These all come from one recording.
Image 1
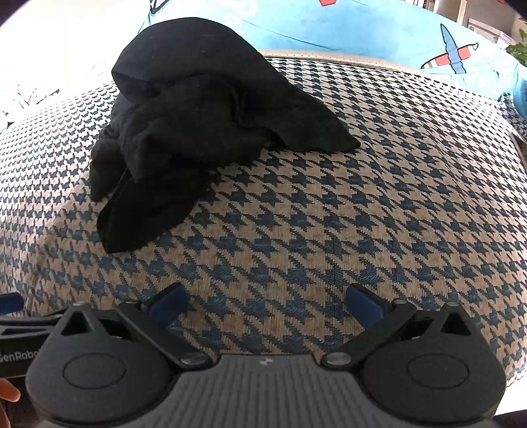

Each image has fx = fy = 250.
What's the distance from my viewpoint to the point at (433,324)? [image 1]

6.3 cm

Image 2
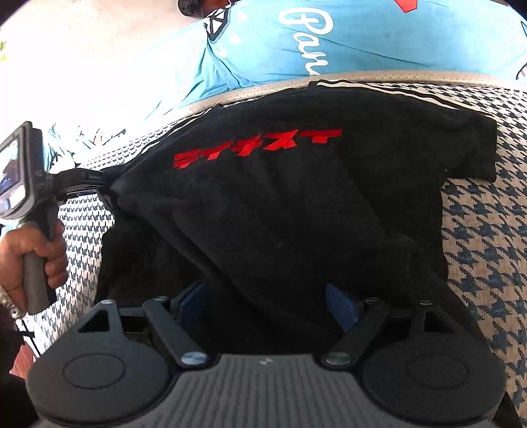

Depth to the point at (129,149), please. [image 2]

44.8 cm

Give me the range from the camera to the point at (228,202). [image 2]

23.1 cm

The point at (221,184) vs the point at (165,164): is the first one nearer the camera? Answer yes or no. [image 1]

no

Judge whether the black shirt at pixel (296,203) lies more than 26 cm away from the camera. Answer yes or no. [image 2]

no

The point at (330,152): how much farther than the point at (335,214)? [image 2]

4.0 cm

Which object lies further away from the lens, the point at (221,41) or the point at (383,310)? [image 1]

the point at (221,41)

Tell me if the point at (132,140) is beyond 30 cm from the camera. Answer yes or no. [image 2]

yes

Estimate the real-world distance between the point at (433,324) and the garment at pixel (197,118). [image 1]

16.7 cm

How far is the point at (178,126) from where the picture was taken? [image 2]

39.1 cm

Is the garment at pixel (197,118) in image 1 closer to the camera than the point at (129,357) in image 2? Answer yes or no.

no

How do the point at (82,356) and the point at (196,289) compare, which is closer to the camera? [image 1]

the point at (82,356)

